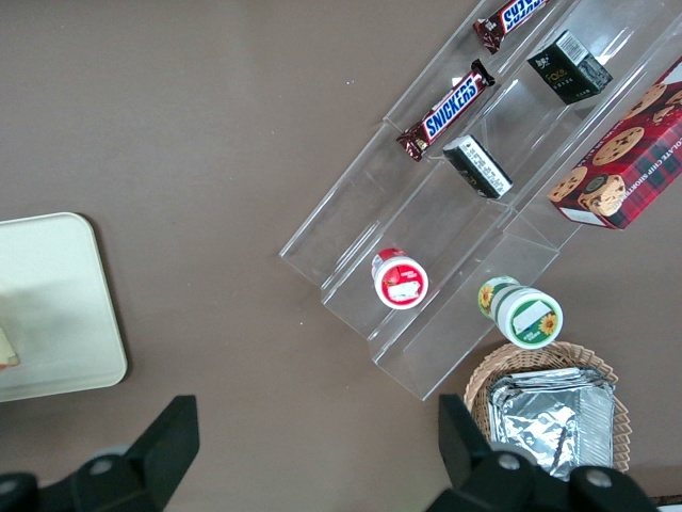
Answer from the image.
Query: So how far away from us is point (266, 126) in this picture?
Result: 0.576 m
Query: what depth is point (496, 208) at
Result: 0.579 m
Query: Find the depth of point (529, 48).
Result: 0.509 m
Query: Now determine: point (470, 175) or point (406, 67), which is farther from the camera?
Result: Point (406, 67)
Query: Range to point (129, 273)?
Result: 0.609 m
Query: Depth to point (369, 456), please.
Result: 0.670 m
Query: Calculate the distance from point (496, 208) to point (406, 67).
Result: 0.226 m
